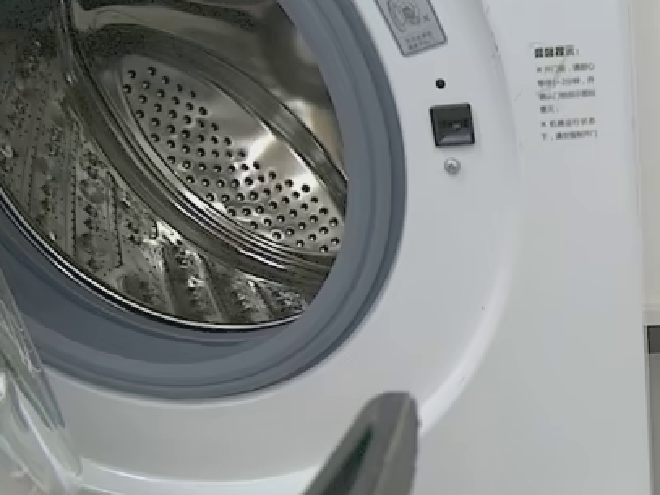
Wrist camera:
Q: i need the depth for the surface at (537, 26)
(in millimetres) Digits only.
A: 400
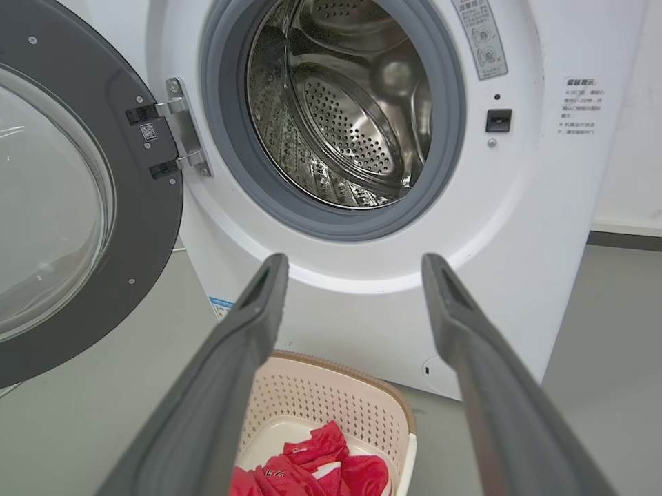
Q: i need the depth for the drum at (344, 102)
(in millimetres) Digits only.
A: 768
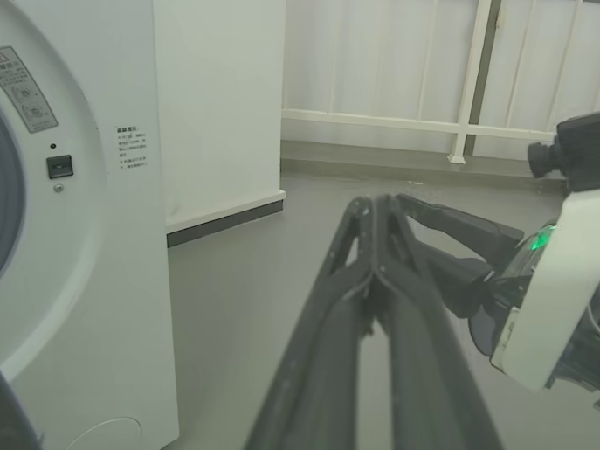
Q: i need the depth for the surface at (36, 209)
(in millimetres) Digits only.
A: 486
